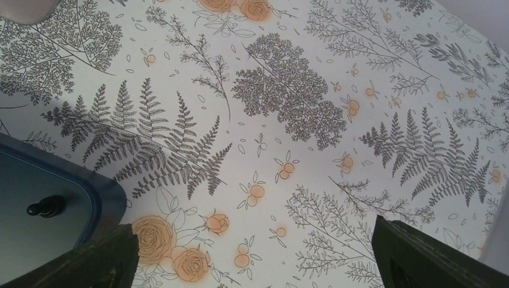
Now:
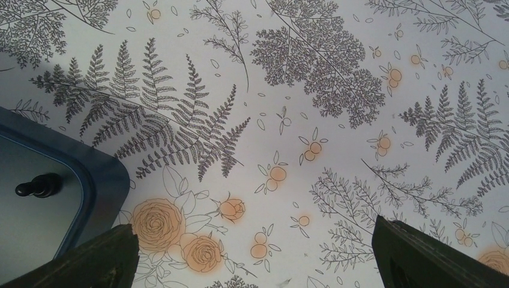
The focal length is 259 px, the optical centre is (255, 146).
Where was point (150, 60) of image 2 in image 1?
[146, 96]
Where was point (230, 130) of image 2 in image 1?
[215, 154]
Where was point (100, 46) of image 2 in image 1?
[103, 85]
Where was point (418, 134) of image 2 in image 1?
[376, 154]
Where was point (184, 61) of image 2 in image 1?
[175, 97]
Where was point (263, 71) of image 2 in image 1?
[242, 104]
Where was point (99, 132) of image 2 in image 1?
[100, 158]
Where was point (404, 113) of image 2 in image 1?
[363, 136]
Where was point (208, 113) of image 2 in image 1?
[196, 140]
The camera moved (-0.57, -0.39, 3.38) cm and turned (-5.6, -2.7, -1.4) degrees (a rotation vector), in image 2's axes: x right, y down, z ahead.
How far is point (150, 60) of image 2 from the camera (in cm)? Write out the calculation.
Match in image 1: (146, 96)
Lens distortion: small
Without the rotation = (146, 96) rotated by (5.6, 2.7, 1.4) degrees = (159, 68)
Parallax in x = 159 − 150 = 9 px, too small to triangulate
Depth by eye ≈ 19.4 cm
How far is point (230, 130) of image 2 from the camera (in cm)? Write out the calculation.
Match in image 1: (215, 154)
Lens distortion: small
Without the rotation = (215, 154) rotated by (5.6, 2.7, 1.4) degrees = (227, 128)
Parallax in x = 227 − 230 = -3 px, too small to triangulate
Depth by eye ≈ 20.0 cm
